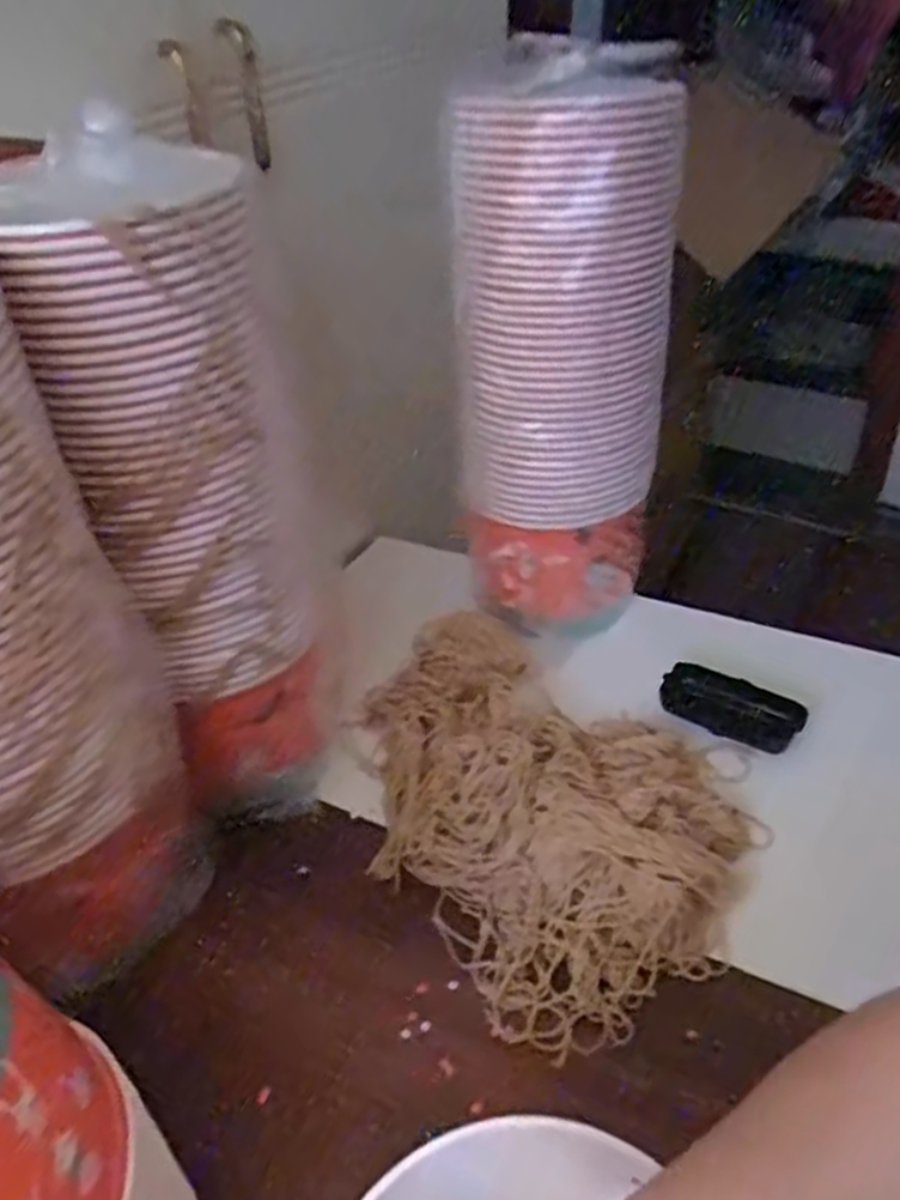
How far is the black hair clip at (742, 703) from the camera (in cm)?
73.4
